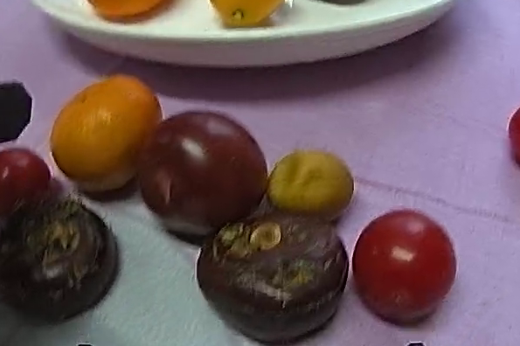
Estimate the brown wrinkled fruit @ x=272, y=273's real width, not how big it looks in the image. 4.1 centimetres.
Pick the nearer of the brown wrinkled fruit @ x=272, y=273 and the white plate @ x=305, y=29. The brown wrinkled fruit.
